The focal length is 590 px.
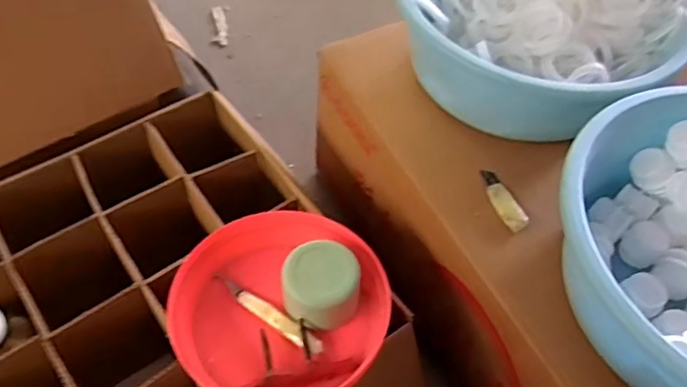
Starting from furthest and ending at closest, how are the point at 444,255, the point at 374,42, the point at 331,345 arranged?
the point at 374,42
the point at 444,255
the point at 331,345

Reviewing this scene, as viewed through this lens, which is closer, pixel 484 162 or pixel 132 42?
pixel 484 162

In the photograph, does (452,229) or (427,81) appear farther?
(427,81)

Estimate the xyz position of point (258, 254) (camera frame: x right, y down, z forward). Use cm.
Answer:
(-9.9, 7.2, 69.7)

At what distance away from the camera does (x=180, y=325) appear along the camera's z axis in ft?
2.024

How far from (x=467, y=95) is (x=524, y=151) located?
9.9 cm

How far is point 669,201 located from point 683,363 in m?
0.271

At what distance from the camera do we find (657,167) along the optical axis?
2.203ft

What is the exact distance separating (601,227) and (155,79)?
24.33 inches

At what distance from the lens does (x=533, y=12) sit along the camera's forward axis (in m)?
0.722

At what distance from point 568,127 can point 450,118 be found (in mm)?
161

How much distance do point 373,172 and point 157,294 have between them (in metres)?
0.323

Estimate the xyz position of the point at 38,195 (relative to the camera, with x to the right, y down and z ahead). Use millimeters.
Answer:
(-420, 4, 822)

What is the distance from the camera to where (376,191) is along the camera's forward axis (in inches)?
32.66

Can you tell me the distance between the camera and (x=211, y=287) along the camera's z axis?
0.679 m

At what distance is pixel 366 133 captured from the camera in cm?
80.0

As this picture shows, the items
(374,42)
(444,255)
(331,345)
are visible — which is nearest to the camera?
(331,345)

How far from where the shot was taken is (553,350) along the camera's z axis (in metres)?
0.588

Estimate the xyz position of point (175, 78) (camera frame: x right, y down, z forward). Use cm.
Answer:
(-23.9, -16.3, 85.4)

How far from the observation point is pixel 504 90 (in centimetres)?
66.3

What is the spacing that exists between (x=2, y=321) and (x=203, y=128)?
0.372 m

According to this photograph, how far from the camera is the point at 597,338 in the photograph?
0.566 metres
